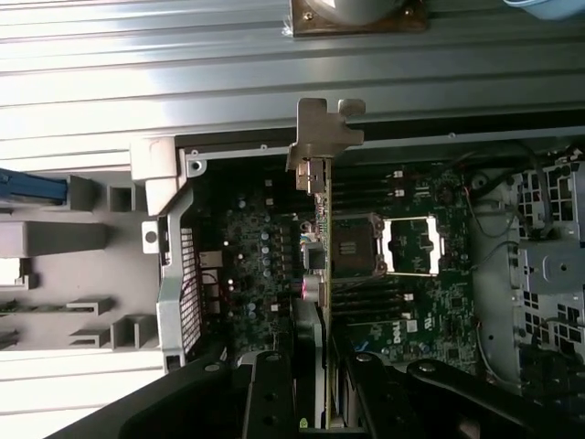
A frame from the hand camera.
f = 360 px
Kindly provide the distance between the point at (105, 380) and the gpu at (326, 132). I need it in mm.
It's about 433mm.
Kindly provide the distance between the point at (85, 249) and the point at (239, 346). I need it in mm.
It's about 197mm.
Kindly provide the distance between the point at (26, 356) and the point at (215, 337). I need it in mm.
It's about 238mm.
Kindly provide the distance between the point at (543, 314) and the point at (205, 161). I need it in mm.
It's about 390mm.
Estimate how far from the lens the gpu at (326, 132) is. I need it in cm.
13.2cm from the camera.
